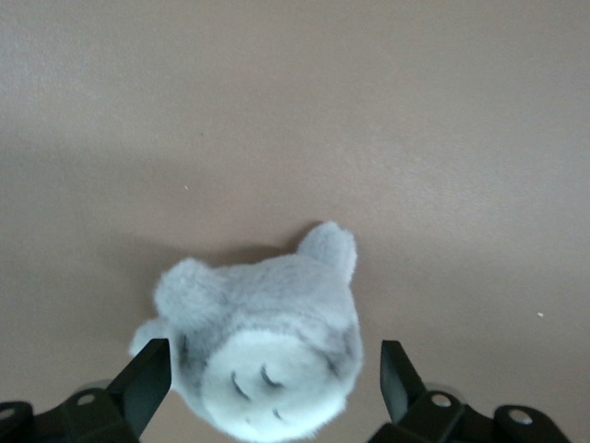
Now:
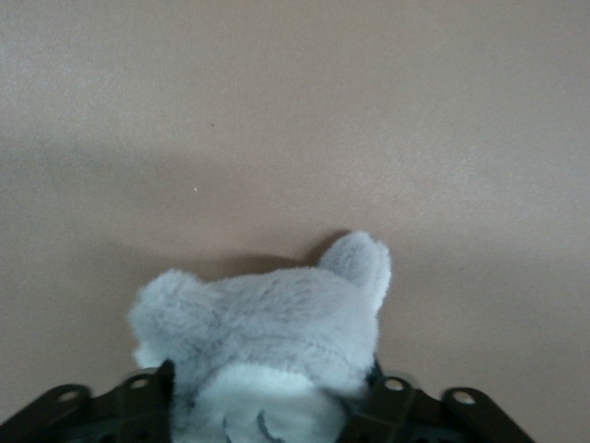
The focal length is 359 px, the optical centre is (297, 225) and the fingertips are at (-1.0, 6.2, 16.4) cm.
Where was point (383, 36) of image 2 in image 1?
[344, 65]
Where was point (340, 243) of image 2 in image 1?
[314, 231]
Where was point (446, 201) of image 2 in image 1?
[396, 202]
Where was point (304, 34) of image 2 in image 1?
[279, 61]
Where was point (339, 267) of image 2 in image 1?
[316, 250]
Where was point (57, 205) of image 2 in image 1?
[68, 198]
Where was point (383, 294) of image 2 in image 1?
[351, 271]
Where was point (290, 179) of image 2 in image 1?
[266, 181]
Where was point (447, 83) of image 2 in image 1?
[397, 105]
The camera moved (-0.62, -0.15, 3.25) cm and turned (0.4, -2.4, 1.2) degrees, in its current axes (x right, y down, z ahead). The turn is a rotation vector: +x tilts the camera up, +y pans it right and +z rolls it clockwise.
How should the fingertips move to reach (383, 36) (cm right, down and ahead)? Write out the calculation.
Match in image 1: (344, 65)
Lens distortion: small
Corrected for the turn = (344, 65) rotated by (-0.4, 2.4, -1.2) degrees = (356, 66)
Parallax in y = 66 − 36 = 30 px
Pixels from centre = 66 − 225 = -159 px
Depth = (focal length × move down − pixels from centre × move ahead) ÷ parallax = (359 × (-0.15) − (-159) × 3.25) ÷ 30 = (-53.85 − (-516.75)) ÷ 30 = 462.9 ÷ 30 = 15.4 cm
Right of the camera = (x − centre x) × depth ÷ focal length = (383 − 297) × 15.4 ÷ 359 = 3.7 cm
Down from the camera = (y − centre y) × depth ÷ focal length = (36 − 225) × 15.4 ÷ 359 = -8.1 cm
Offset = (right, down, depth) − fingertips = (3.7, -8.1, 15.4) − (-1.0, 6.2, 16.4) = (4.7, -14.3, -1.0) cm
Would the fingertips close on that exact spot? no
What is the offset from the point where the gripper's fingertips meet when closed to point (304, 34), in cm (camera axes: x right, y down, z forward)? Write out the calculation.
Match in image 1: (279, 61)
Lens distortion: small
Corrected for the turn = (279, 61) rotated by (-0.4, 2.4, -1.2) degrees = (291, 65)
Parallax in y = 65 − 34 = 31 px
Pixels from centre = 65 − 225 = -160 px
Depth = (focal length × move down − pixels from centre × move ahead) ÷ parallax = (359 × (-0.15) − (-160) × 3.25) ÷ 31 = (-53.85 − (-520)) ÷ 31 = 466.15 ÷ 31 = 15.0 cm
Right of the camera = (x − centre x) × depth ÷ focal length = (304 − 297) × 15.0 ÷ 359 = 0.3 cm
Down from the camera = (y − centre y) × depth ÷ focal length = (34 − 225) × 15.0 ÷ 359 = -8.0 cm
Offset = (right, down, depth) − fingertips = (0.3, -8.0, 15.0) − (-1.0, 6.2, 16.4) = (1.3, -14.2, -1.4) cm
Would the fingertips close on that exact spot? no
